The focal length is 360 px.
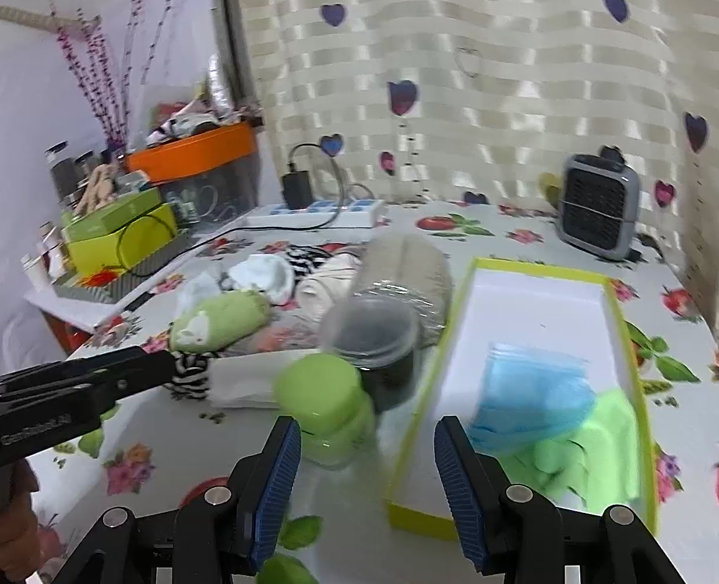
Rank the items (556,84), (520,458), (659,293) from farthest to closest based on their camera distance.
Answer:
(556,84), (659,293), (520,458)

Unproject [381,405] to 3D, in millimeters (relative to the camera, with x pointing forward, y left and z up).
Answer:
(243, -15, -79)

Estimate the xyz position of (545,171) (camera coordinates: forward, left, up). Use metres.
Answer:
(0.530, -0.313, 0.214)

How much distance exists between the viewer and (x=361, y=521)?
0.585 feet

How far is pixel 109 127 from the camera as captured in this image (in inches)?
28.79

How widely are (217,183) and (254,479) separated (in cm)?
76.1

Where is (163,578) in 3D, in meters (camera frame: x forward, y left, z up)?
(0.144, 0.126, -0.173)

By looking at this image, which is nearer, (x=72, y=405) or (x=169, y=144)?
(x=72, y=405)

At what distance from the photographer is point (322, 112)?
0.63m

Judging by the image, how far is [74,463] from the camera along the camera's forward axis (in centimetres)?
22.6

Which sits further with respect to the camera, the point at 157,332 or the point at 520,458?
the point at 157,332

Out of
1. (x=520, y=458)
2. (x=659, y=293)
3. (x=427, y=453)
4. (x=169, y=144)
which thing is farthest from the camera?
(x=169, y=144)

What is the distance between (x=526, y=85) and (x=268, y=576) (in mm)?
672

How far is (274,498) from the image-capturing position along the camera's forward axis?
0.08 meters

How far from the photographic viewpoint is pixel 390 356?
0.731 ft

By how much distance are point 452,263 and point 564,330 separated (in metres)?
0.17

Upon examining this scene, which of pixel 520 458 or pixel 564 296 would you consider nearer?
pixel 520 458

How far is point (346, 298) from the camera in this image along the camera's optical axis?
0.28 m

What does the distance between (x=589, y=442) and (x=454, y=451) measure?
5.68 inches

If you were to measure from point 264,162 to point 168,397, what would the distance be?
2.070ft

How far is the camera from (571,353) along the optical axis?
0.27 meters

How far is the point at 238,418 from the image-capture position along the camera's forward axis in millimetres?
263

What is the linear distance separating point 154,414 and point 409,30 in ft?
2.08
